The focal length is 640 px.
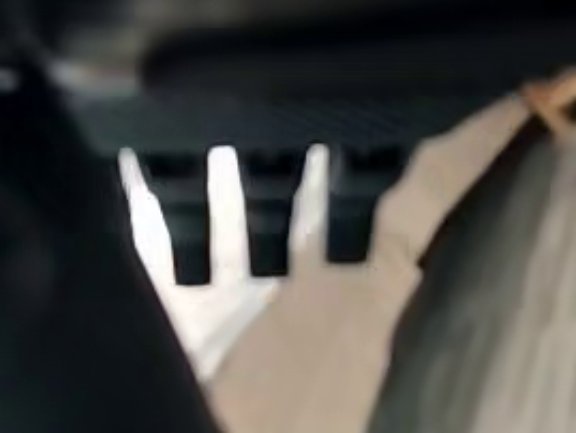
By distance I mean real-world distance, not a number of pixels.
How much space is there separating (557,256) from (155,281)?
4.083ft

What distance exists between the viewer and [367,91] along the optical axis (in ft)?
0.22

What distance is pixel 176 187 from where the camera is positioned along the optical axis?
0.454ft

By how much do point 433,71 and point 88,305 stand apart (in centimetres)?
4.1

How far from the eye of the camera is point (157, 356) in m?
0.07

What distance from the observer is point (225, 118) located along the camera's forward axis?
2.81 inches

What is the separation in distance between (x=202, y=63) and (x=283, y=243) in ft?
0.33

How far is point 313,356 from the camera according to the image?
37.90 inches

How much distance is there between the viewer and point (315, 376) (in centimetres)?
94.9

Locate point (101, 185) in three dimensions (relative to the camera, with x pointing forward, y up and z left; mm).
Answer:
(66, 3, 19)

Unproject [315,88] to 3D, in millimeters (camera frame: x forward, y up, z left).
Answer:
(67, 13, -3)

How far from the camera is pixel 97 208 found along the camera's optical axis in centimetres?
6.5

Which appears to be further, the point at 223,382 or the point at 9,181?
the point at 223,382

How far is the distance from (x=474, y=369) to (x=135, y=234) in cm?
114.5

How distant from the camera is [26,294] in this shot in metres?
0.06

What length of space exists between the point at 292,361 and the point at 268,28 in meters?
0.91

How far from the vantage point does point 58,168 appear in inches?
2.43

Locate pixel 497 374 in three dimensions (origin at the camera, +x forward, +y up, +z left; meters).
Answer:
(1.069, -0.265, -0.353)

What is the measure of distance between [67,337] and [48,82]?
24mm
